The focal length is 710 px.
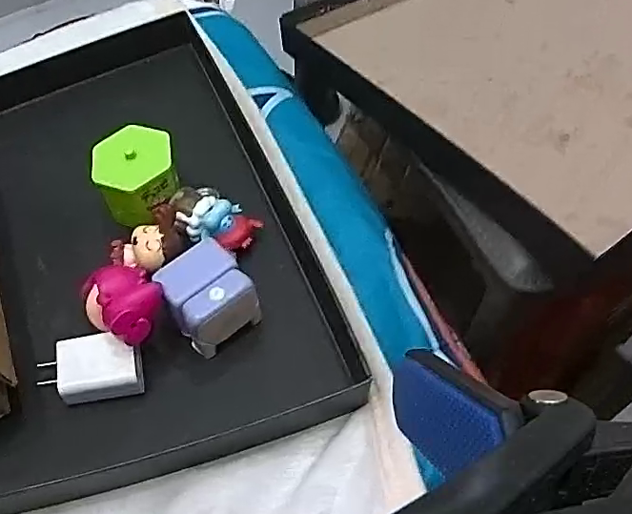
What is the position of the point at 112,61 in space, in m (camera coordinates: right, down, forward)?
(-0.163, -0.160, 0.546)

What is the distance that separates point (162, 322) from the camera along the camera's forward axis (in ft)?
1.361

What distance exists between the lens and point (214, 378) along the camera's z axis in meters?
0.395

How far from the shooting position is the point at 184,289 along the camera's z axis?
1.246ft

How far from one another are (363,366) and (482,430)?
267 mm

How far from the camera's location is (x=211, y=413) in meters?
0.382

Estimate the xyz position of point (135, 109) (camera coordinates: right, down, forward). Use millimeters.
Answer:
(-137, -113, 523)

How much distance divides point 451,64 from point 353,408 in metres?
0.326

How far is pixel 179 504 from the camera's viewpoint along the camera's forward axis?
344 mm

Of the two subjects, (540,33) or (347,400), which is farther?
(540,33)

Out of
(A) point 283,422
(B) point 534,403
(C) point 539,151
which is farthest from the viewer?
(C) point 539,151

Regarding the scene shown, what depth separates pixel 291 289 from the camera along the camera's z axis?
427 millimetres

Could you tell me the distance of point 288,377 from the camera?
1.299ft

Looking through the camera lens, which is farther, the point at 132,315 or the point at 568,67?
the point at 568,67

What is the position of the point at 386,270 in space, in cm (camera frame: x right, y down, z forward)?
(4.2, 0.8, 42.3)

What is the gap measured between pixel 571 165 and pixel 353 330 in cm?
21.1

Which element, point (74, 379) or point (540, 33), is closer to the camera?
point (74, 379)

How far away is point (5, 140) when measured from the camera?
51.4 centimetres

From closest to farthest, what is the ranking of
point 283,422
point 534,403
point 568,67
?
point 534,403
point 283,422
point 568,67

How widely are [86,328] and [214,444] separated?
12.3cm

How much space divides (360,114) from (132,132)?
194 mm

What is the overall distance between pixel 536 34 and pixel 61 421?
19.75 inches

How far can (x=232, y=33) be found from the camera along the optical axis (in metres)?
0.580
